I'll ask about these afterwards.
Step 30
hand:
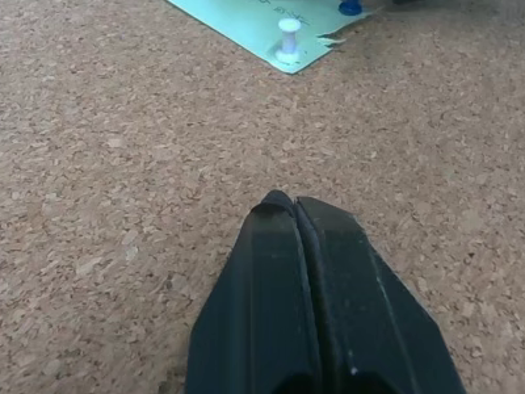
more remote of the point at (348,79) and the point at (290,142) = point at (348,79)
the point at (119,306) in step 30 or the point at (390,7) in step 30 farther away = point at (390,7) in step 30
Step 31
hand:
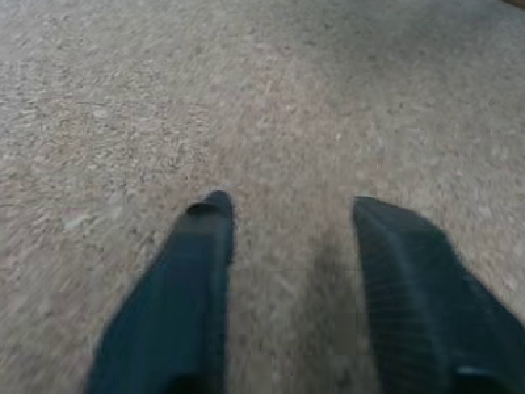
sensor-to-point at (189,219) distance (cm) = 8.6
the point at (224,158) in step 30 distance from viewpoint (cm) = 12.6
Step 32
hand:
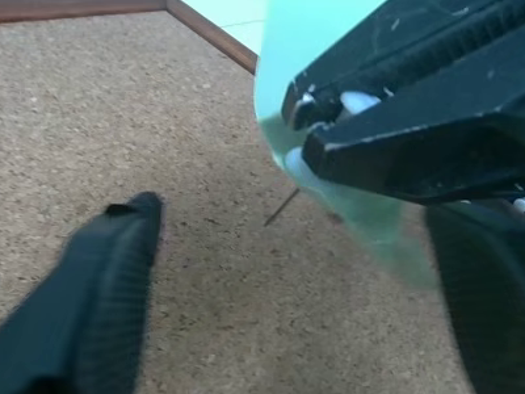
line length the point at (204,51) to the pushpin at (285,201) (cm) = 11.0
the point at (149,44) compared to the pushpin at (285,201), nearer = pushpin at (285,201)
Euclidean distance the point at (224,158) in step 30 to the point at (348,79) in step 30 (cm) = 5.1
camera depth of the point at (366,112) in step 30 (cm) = 14.4
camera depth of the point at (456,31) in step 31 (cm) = 19.9
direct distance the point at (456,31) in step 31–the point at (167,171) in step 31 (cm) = 13.7
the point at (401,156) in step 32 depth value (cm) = 6.7
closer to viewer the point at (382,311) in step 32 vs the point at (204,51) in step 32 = point at (382,311) in step 32
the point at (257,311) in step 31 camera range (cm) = 10.4
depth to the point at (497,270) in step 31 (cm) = 12.2
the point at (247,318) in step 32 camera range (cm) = 13.9
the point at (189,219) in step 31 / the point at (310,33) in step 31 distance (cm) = 11.6
